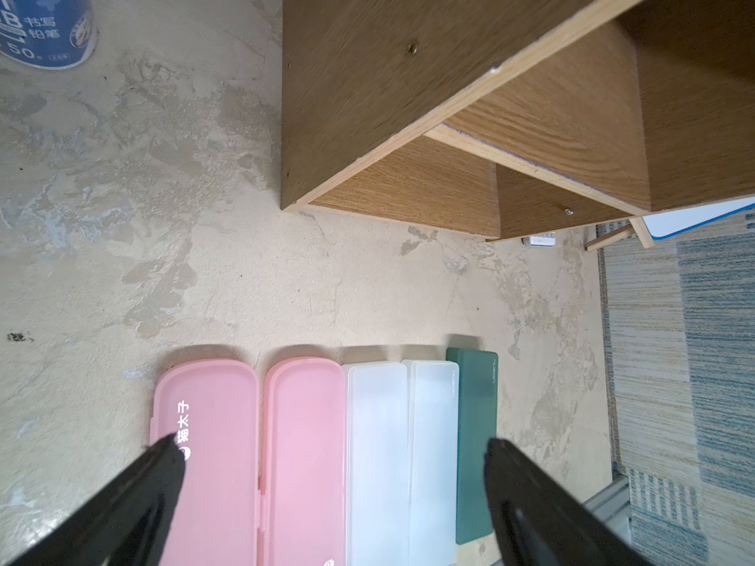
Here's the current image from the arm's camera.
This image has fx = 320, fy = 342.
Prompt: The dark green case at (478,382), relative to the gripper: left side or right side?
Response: Right, that's it.

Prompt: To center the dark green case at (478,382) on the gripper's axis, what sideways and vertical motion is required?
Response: It's 17.0 centimeters right and 19.4 centimeters down in the gripper's frame.

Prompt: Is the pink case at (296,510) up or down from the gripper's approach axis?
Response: For pointing at the pink case at (296,510), the required vertical shift in the gripper's own frame is down.

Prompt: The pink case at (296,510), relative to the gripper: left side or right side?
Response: Left, that's it.

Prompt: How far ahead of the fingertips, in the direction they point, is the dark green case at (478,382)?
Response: 22.7 centimeters along the approach axis.

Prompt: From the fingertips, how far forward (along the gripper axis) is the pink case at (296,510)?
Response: Looks like 8.9 centimeters.

